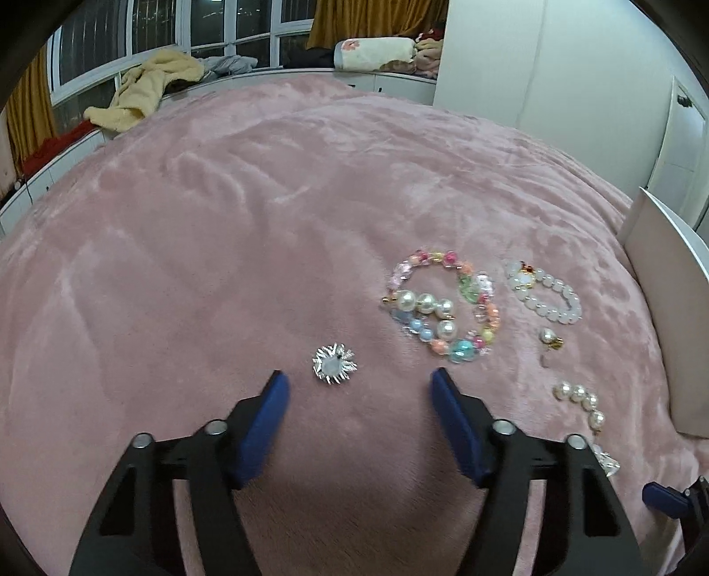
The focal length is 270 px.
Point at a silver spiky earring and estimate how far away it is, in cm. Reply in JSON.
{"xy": [335, 364], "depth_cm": 12.5}
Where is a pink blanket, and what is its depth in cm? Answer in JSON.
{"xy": [222, 231], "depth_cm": 16.5}
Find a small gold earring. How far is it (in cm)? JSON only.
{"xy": [551, 339], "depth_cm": 14.8}
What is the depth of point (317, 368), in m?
0.123
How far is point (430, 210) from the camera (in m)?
0.212
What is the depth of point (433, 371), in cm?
11.7
